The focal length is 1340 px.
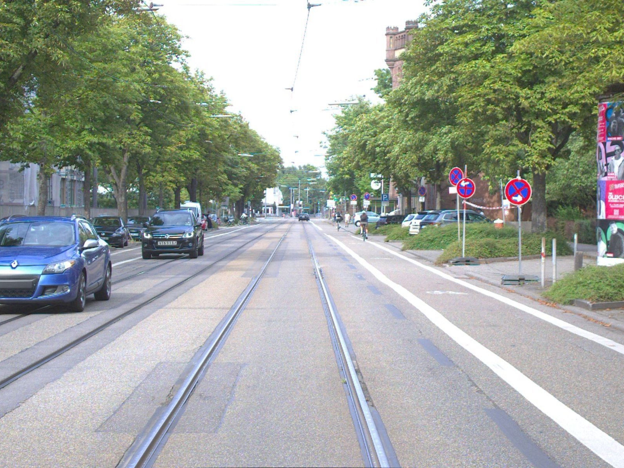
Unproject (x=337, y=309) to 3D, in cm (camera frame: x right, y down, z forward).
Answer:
(40, 118, 2094)

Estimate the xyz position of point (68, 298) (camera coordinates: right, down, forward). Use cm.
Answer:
(-368, 97, 2018)

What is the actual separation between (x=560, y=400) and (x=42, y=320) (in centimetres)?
926

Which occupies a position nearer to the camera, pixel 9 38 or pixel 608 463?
pixel 608 463

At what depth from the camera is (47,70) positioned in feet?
120

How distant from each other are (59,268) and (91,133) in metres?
35.5

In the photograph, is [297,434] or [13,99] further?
[13,99]

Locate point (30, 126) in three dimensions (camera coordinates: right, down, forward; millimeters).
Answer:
(-9559, -3608, 45239)

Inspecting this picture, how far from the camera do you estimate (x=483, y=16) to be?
4268 cm

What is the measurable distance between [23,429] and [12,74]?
29307 mm

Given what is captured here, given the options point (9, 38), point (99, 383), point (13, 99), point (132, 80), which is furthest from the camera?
point (132, 80)

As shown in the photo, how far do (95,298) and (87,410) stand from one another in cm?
1055

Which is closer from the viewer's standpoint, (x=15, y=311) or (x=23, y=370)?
(x=23, y=370)

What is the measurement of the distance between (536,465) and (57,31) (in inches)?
1118

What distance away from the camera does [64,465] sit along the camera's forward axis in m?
8.02

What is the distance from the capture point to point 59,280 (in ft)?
65.6

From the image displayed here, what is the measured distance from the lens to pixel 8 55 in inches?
1275

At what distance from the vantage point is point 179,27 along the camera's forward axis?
65.3 m

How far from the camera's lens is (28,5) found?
114 feet

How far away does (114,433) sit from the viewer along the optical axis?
362 inches

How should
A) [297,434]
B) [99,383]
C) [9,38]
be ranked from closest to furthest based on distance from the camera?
[297,434] < [99,383] < [9,38]

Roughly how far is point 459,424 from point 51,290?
1159cm

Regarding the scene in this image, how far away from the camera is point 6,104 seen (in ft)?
124
